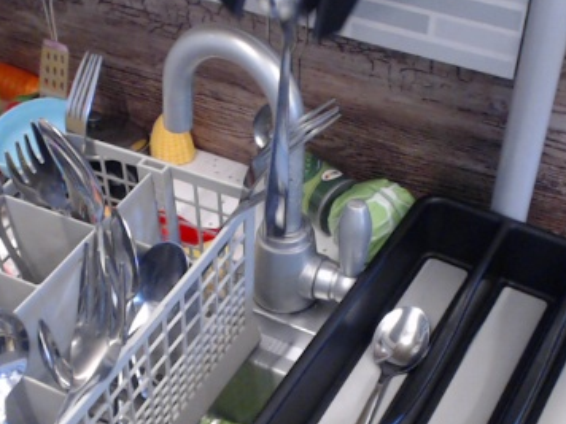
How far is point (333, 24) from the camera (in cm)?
41.8
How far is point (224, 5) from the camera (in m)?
0.419
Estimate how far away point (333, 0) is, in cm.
40.8
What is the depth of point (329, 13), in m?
0.414
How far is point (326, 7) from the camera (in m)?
0.411
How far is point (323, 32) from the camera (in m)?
0.422
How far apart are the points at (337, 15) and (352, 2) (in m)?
0.009
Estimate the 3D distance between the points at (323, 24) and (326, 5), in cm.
1.0
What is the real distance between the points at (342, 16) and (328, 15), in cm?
0.6
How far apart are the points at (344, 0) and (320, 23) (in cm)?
1.6
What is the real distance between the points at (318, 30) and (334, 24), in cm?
0.8
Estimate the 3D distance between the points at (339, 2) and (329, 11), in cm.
0.6
